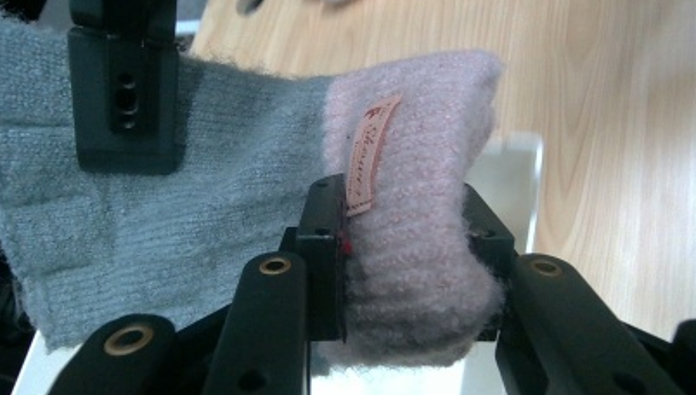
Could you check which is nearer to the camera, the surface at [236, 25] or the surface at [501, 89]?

The surface at [501, 89].

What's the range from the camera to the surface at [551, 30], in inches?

12 in.

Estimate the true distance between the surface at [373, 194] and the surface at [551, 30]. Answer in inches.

12 in.

